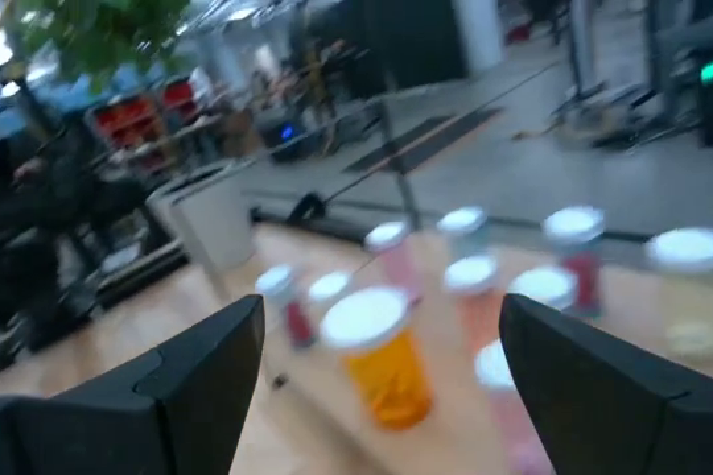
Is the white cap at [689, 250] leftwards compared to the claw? No.
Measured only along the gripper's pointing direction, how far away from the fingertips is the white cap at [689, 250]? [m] About 0.072 meters.
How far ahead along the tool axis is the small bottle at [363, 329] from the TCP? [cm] About 8.2 centimeters.
